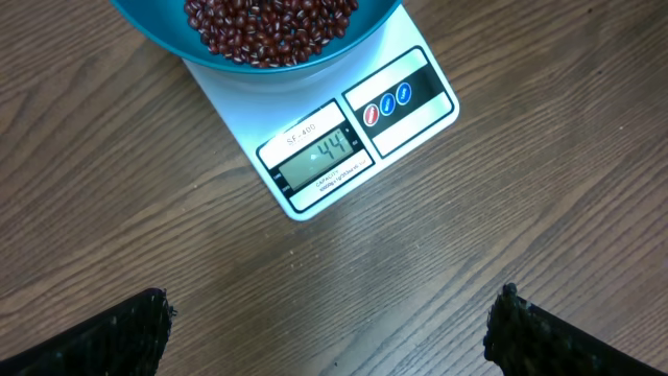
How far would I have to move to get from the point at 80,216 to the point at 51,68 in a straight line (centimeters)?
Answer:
About 11.3cm, straight-line.
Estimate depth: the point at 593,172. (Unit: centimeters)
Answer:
About 27.7cm.
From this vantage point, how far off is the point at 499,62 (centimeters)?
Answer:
About 27.2cm from the camera.
